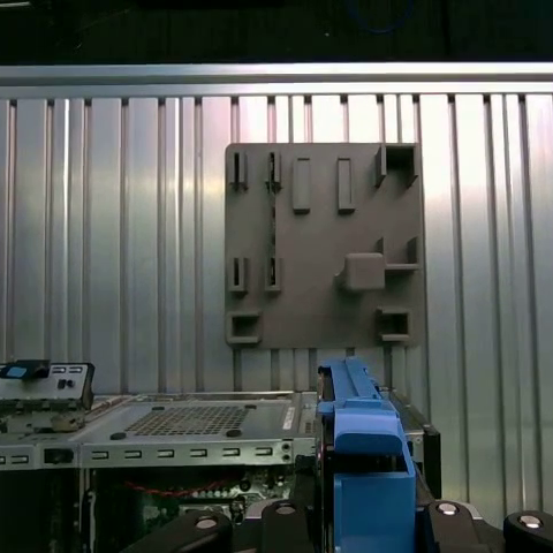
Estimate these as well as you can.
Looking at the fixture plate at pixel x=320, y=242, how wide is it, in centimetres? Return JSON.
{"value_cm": 20.4}
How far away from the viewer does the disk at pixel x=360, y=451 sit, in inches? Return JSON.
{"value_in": 4.6}
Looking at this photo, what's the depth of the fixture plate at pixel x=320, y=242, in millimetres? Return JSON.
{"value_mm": 477}
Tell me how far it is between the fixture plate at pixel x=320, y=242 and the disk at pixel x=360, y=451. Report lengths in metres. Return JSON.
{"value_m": 0.370}
